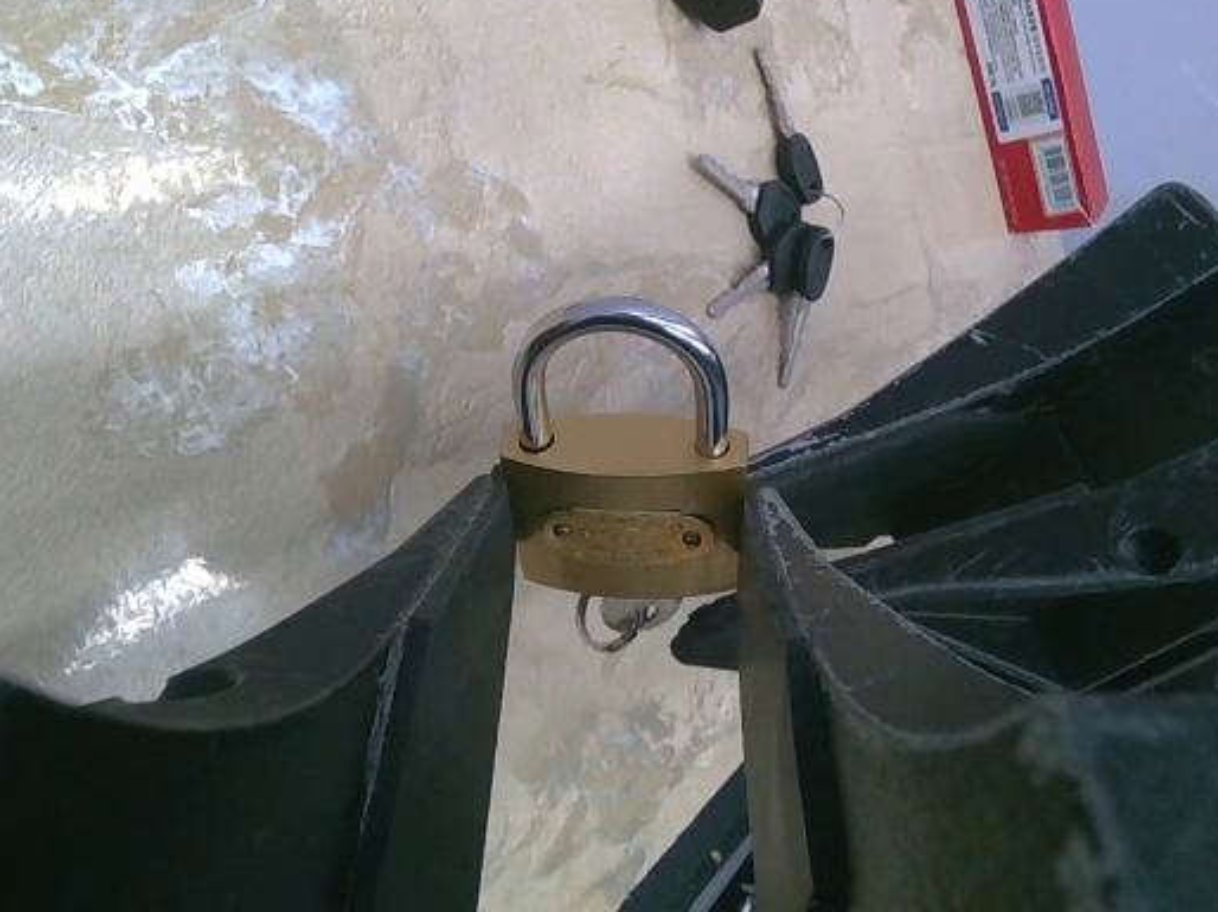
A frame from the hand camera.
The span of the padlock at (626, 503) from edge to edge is 4 centimeters.
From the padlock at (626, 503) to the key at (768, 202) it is 23 centimeters.
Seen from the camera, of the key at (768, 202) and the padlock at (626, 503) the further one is the key.
